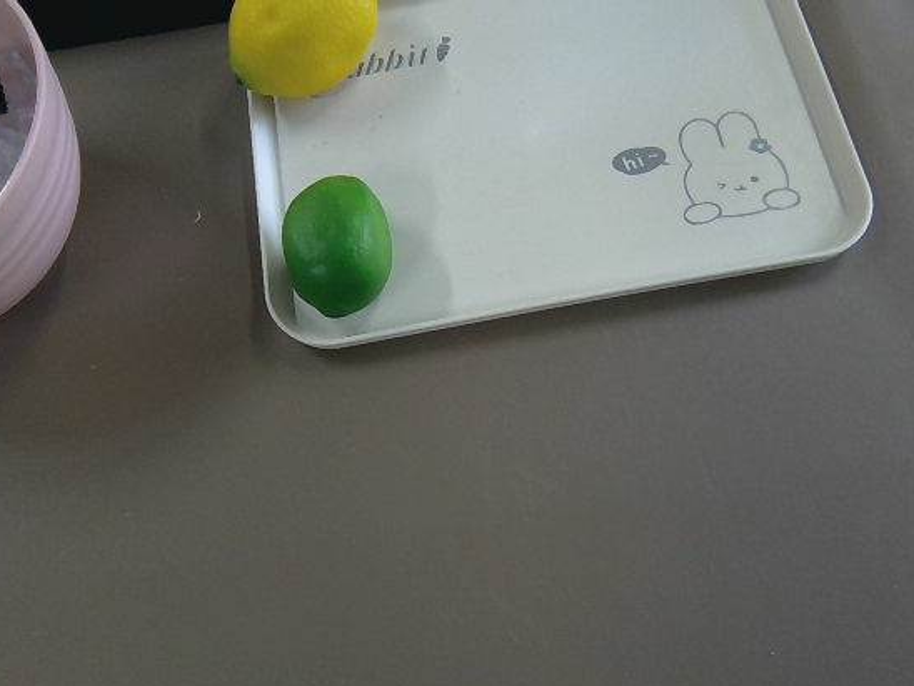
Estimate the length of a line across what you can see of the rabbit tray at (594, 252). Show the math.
Real span ~ 31.0 cm
Edge pixels: (255, 192), (832, 88)
Span in the image = sqrt((832 - 255)**2 + (192 - 88)**2) = 586 px
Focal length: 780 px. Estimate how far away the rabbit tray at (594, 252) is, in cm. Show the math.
Depth = focal length * real span / span in the image = 780 * 31.0 / 586 = 41.3 cm
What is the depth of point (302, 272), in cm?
36.8
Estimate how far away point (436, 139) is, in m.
0.427
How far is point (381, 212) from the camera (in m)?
0.381
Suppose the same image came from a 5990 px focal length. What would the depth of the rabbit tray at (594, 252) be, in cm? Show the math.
Depth = focal length * real span / span in the image = 5990 * 31.0 / 586 = 316.9 cm
